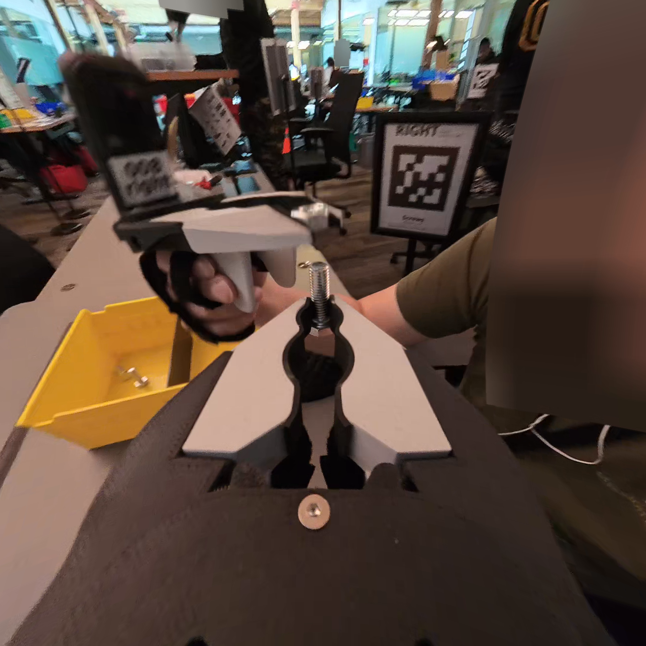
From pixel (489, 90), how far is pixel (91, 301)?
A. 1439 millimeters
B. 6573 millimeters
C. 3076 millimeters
C

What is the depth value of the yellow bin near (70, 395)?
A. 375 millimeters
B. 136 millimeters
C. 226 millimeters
A

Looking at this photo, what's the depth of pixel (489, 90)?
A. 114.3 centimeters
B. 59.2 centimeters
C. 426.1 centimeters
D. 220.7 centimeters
D

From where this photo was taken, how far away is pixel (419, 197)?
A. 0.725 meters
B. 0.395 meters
A

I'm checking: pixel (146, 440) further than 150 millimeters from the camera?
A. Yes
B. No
B

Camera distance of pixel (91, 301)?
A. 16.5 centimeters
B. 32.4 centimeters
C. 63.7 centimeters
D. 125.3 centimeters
C

